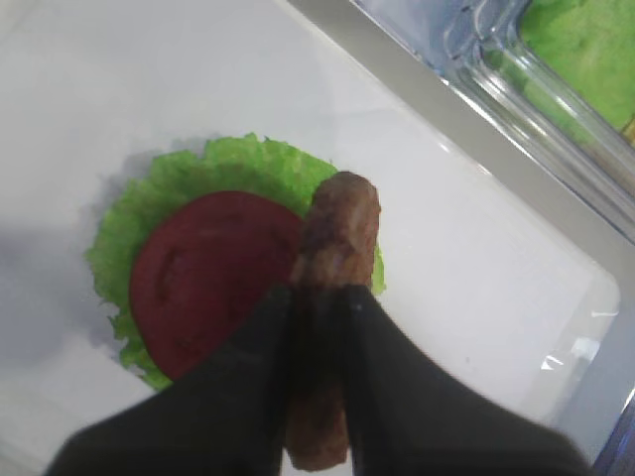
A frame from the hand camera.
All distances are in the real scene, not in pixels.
The vector from point (260, 308) to point (35, 92) has a length of 0.158 metres.
The distance of point (46, 430) from point (127, 242) is about 0.089 metres.
The depth of point (262, 215) is 0.194 metres.
The segment joining point (528, 226) and point (29, 105) has a length of 0.248 metres.
From where the picture was taken, point (35, 92) is about 0.199 metres away.
Of point (127, 242) and point (260, 308), the one nearer the lens is point (260, 308).
The camera sees point (46, 430) at a depth of 0.201 metres.
